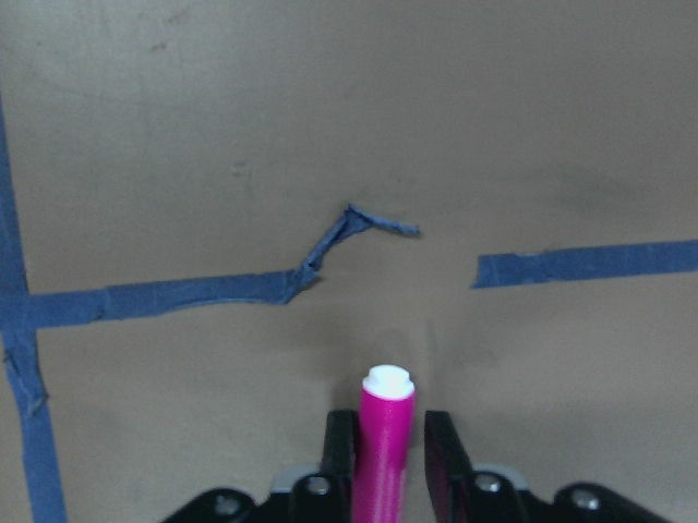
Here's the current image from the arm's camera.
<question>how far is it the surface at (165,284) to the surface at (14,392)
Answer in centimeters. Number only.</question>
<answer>5.5</answer>
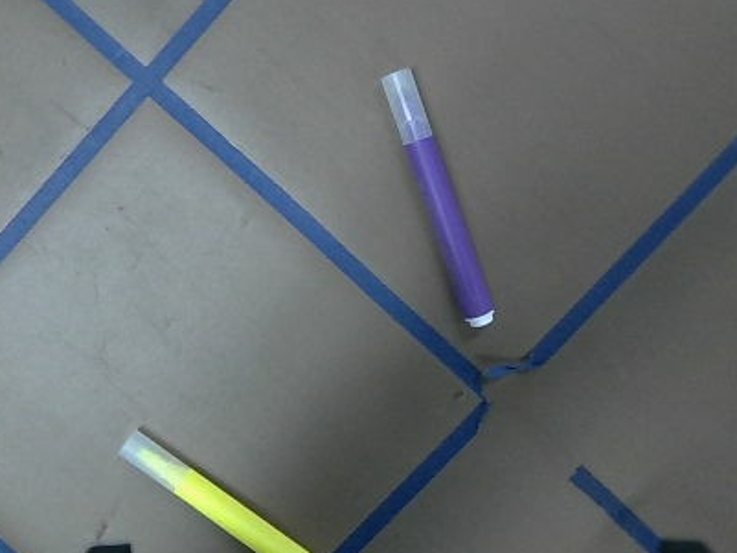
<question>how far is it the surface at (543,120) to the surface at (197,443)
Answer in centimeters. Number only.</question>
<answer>24.3</answer>
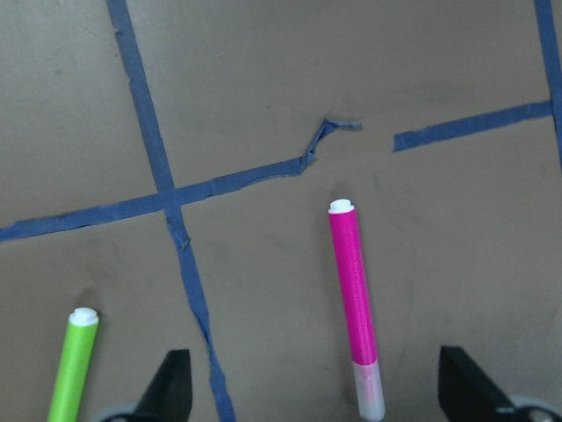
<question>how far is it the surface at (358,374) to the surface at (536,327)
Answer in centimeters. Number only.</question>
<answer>11.9</answer>
